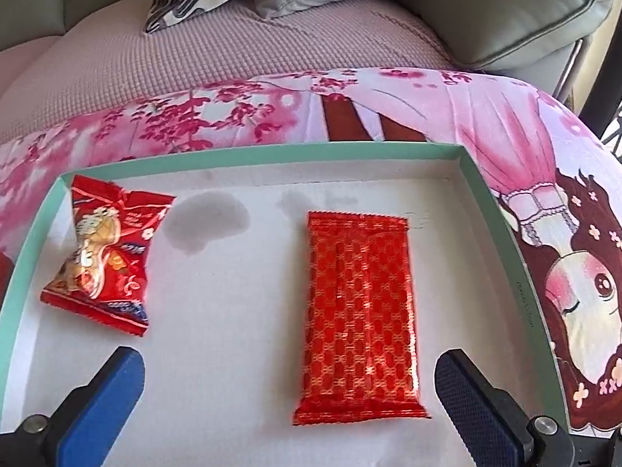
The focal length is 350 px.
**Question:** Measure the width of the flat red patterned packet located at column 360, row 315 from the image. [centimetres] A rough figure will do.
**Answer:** I'd estimate 5 cm.

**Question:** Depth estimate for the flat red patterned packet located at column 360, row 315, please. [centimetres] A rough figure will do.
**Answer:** Roughly 16 cm from the viewpoint.

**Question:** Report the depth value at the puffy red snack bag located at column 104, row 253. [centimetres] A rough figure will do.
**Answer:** Roughly 17 cm from the viewpoint.

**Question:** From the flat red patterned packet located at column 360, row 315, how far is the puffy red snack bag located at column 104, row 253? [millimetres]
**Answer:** Around 134 mm, point to point.

